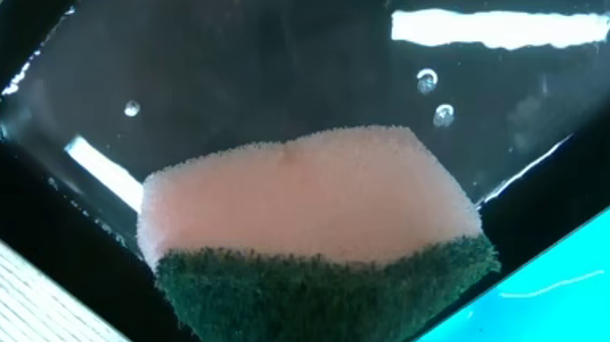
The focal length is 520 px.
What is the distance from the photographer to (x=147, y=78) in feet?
0.668

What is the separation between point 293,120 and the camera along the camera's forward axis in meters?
0.208

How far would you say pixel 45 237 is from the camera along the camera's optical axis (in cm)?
20.4

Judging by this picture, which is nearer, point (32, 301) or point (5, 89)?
point (5, 89)

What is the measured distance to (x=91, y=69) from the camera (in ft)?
0.664

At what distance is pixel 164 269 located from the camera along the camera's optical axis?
6.7 centimetres

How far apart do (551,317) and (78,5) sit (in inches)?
9.53

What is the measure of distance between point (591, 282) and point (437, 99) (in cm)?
11.2

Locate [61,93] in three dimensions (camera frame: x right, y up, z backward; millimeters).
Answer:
(-98, 31, -206)

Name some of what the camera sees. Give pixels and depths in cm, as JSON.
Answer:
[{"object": "black tray", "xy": [266, 0], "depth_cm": 19.1}, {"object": "green-and-cream sponge", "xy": [314, 231], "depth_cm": 7.1}]

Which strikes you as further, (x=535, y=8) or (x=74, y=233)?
(x=74, y=233)

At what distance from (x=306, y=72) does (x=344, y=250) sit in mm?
141

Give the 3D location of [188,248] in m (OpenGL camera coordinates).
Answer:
(-0.015, -0.010, -0.068)

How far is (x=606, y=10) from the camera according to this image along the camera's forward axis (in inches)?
7.38

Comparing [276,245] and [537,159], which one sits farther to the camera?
[537,159]

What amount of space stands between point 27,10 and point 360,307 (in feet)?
0.535

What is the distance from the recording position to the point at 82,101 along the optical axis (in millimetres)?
208

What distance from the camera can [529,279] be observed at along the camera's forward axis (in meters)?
0.231
